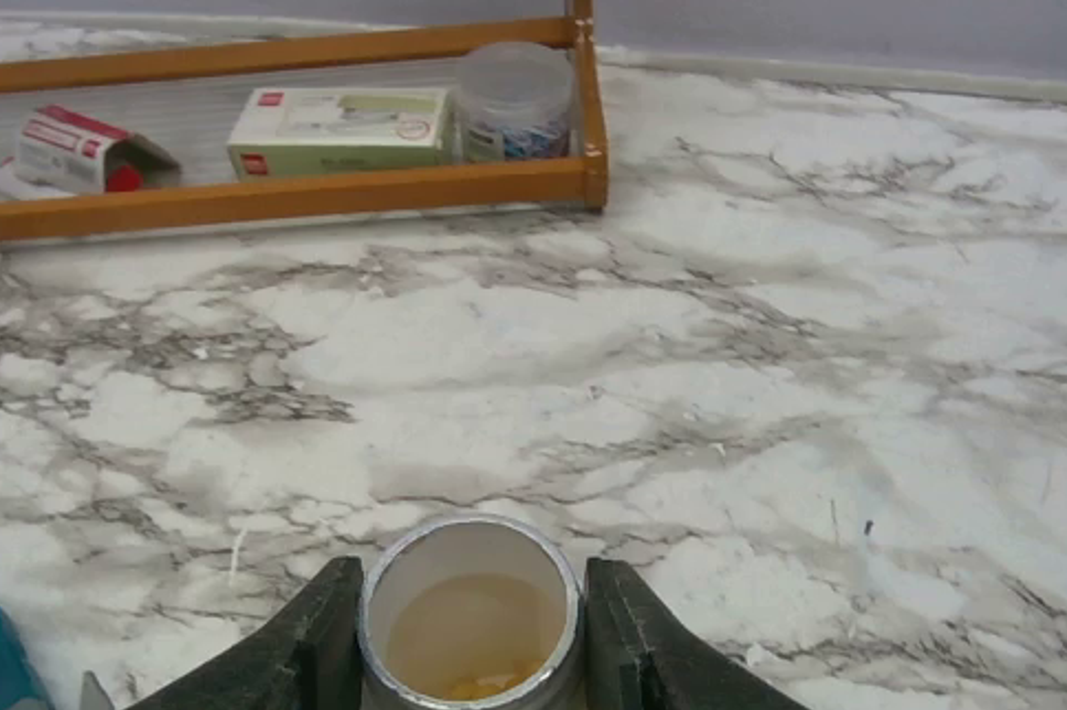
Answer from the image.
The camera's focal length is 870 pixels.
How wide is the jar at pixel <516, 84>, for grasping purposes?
about 2.2 in

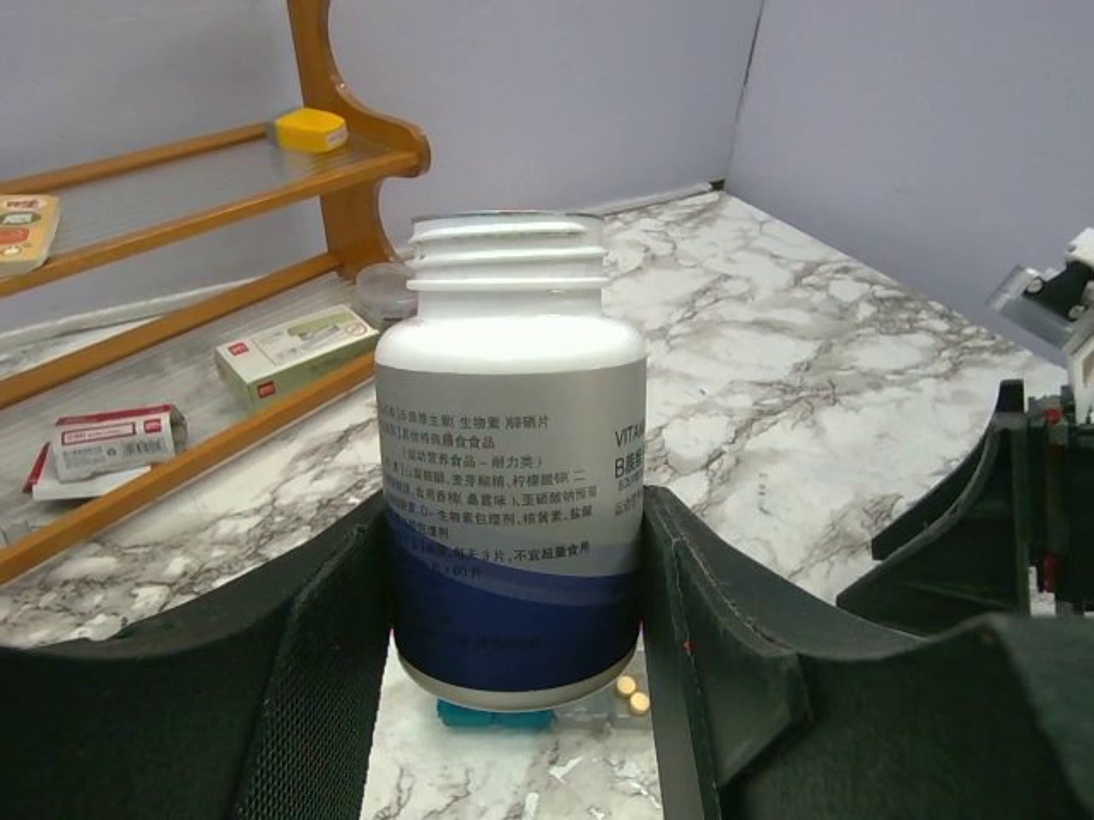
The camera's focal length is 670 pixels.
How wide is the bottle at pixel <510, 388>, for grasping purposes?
about 1.8 in

